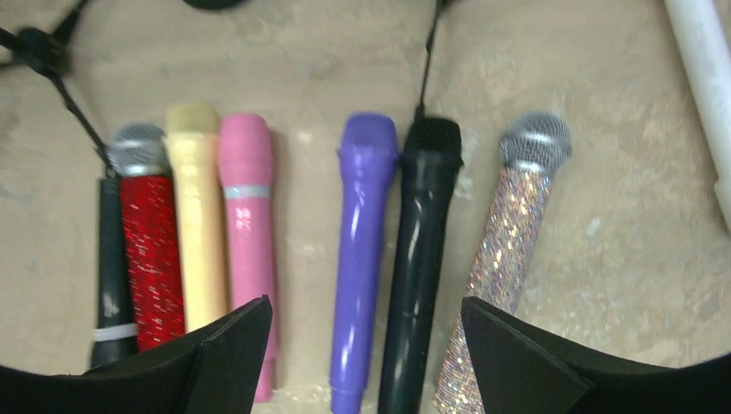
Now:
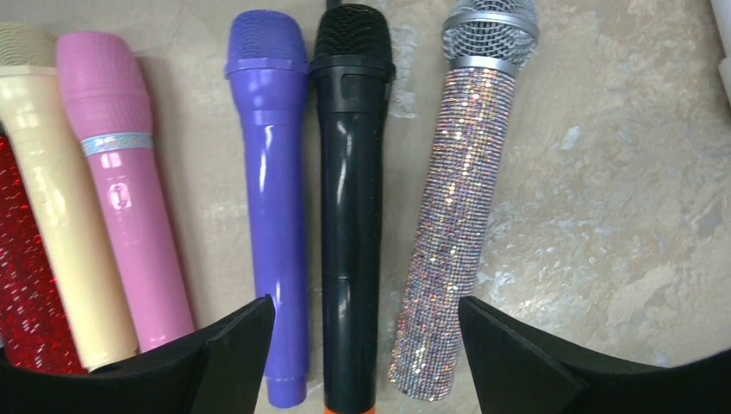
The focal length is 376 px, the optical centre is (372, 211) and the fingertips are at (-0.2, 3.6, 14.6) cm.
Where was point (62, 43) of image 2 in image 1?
[227, 120]
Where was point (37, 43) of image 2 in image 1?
[207, 117]
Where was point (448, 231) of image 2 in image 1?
[493, 287]
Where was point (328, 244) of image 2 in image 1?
[397, 288]
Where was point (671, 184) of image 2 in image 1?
[676, 273]
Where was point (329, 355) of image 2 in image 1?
[386, 378]
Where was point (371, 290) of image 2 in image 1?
[426, 328]
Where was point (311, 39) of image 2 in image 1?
[402, 134]
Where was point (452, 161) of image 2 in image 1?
[500, 234]
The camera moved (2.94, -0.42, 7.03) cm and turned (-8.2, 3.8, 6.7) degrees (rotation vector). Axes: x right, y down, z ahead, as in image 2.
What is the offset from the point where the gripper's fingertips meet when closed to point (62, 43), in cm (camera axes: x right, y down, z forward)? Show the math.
Same point in image 1: (227, 120)
Lens distortion: small
Without the rotation = (227, 120) rotated by (8.2, -3.8, -6.7) degrees = (177, 78)
Disparity in x = 177 - 62 = 115 px
Pixels from centre = 177 - 372 = -195 px
Depth = (focal length * move right - pixels from centre * move ahead) / disparity = (376 * 2.94 - (-195) * 7.03) / 115 = (1105.44 - (-1370.85)) / 115 = 2476.29 / 115 = 21.5 cm
Right of the camera ~ -18.0 cm
Down from the camera ~ -9.8 cm
Offset = (right, down, depth) - fingertips = (-18.0, -9.8, 21.5) - (-0.2, 3.6, 14.6) = (-17.8, -13.4, 6.9) cm
Between the fingers? no
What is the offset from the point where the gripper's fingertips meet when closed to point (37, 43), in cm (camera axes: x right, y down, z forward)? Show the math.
Same point in image 1: (207, 117)
Lens distortion: small
Without the rotation = (207, 117) rotated by (8.2, -3.8, -6.7) degrees = (154, 77)
Disparity in x = 154 - 37 = 117 px
Pixels from centre = 154 - 372 = -218 px
Depth = (focal length * move right - pixels from centre * move ahead) / disparity = (376 * 2.94 - (-218) * 7.03) / 117 = (1105.44 - (-1532.54)) / 117 = 2637.98 / 117 = 22.5 cm
Right of the camera ~ -20.3 cm
Down from the camera ~ -10.2 cm
Offset = (right, down, depth) - fingertips = (-20.3, -10.2, 22.5) - (-0.2, 3.6, 14.6) = (-20.1, -13.8, 7.9) cm
Between the fingers? no
